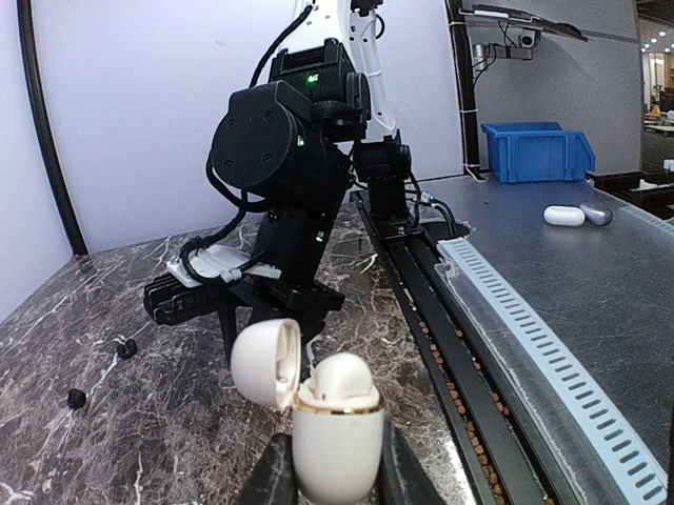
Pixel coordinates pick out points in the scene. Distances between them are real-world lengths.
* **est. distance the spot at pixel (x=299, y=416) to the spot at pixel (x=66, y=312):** 58.9 centimetres
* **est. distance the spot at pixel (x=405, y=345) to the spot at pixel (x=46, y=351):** 46.7 centimetres
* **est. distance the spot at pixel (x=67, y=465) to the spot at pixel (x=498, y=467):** 33.9 centimetres
